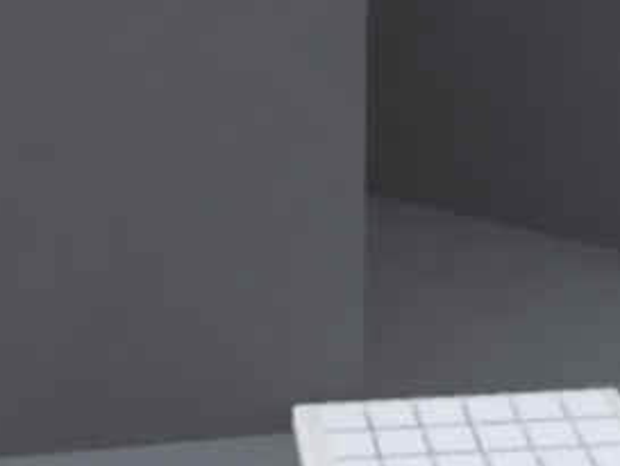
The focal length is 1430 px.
- 3D dist the spot at (x=616, y=358) to the spot at (x=119, y=255): 23 centimeters
- camera depth of the spot at (x=382, y=217): 78 centimeters
- closest to lens, the spot at (x=409, y=92) or the spot at (x=189, y=187): The spot at (x=189, y=187)
